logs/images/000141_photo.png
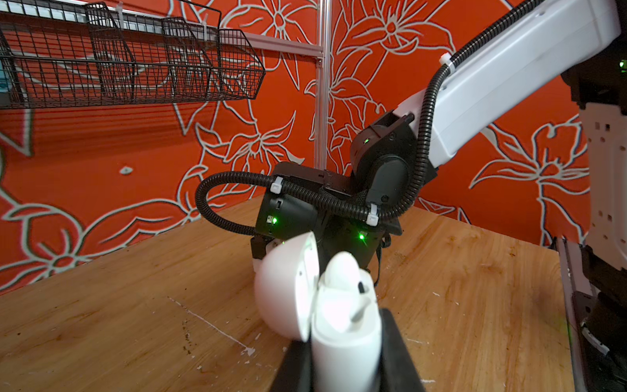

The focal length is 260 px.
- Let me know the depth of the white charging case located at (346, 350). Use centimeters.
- roughly 7.0 centimeters
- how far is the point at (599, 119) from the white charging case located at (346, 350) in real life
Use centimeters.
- roughly 35.0 centimeters
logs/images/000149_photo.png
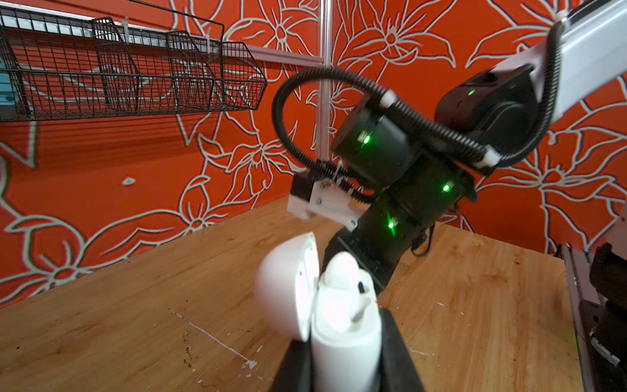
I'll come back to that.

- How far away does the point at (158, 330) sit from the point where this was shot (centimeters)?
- roughly 41.7 centimeters
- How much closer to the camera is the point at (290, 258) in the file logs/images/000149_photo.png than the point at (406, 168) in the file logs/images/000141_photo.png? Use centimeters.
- 13.5 centimeters
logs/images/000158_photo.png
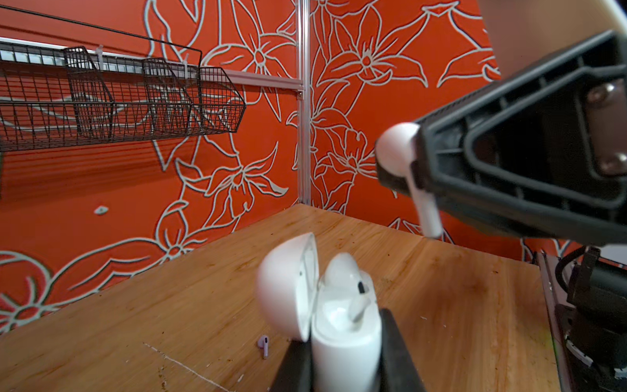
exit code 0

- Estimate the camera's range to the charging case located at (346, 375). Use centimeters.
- roughly 7.1 centimeters
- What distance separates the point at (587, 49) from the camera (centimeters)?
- roughly 7.1 centimeters
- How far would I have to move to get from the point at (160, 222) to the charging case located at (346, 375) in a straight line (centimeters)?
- roughly 67.7 centimeters
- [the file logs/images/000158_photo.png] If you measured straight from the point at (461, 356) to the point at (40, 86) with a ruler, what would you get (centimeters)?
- roughly 74.8 centimeters
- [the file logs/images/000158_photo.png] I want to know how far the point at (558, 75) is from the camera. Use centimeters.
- roughly 7.4 centimeters
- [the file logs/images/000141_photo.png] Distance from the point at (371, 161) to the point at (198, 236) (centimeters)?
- roughly 49.3 centimeters
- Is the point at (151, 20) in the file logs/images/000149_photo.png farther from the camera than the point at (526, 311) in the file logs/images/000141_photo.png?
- yes
